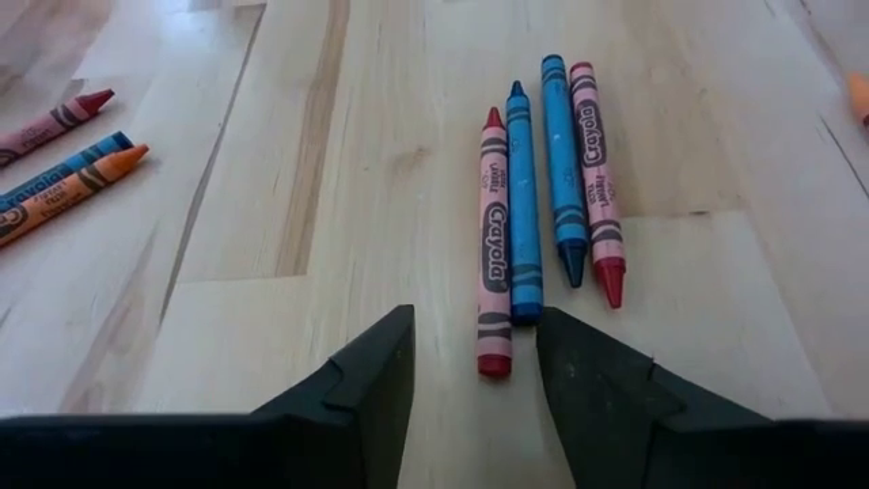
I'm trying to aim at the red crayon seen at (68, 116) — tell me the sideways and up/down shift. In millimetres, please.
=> 164 mm left, then 45 mm up.
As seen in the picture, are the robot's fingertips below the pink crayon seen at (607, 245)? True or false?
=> True.
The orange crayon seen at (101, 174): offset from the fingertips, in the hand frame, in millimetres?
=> 134 mm left, then 26 mm up, then 63 mm forward.
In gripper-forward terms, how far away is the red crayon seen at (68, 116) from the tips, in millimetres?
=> About 91 mm.
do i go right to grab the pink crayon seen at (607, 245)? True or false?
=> True.
